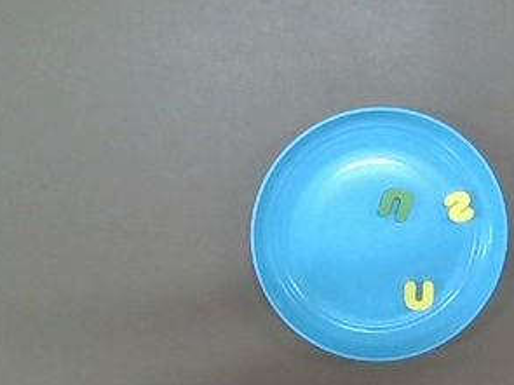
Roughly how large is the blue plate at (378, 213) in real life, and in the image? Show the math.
Actual size ≈ 19.7 cm
Opposite edges: (251, 234), (507, 234)
Size in the image = 507 − 251 = 256 px
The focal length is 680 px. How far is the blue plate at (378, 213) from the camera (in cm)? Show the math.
Depth = focal length × actual size ÷ size in the image = 680 × 19.7 ÷ 256 = 52.3 cm
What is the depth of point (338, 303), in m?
0.547
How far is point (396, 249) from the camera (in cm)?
54.1
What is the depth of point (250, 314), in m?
0.554
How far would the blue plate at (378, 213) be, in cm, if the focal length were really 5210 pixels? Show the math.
Depth = focal length × actual size ÷ size in the image = 5210 × 19.7 ÷ 256 = 400.9 cm
